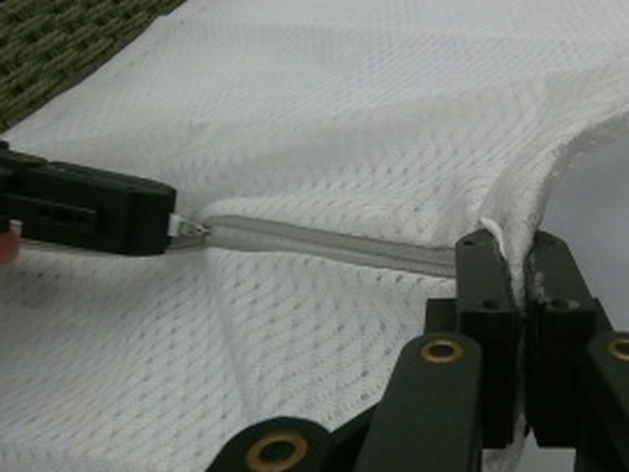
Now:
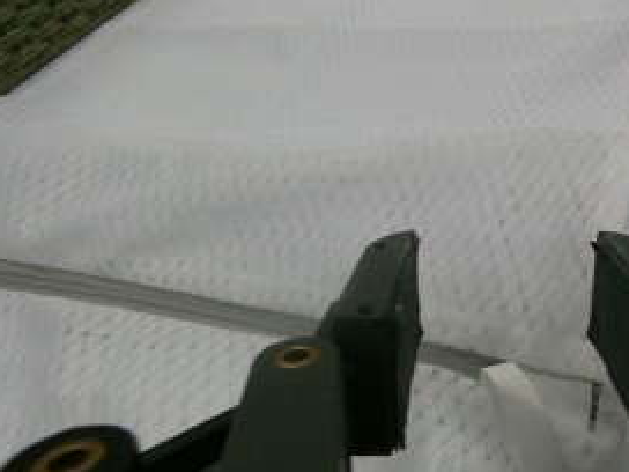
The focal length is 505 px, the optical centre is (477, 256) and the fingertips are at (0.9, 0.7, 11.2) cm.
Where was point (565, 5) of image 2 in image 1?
[607, 8]
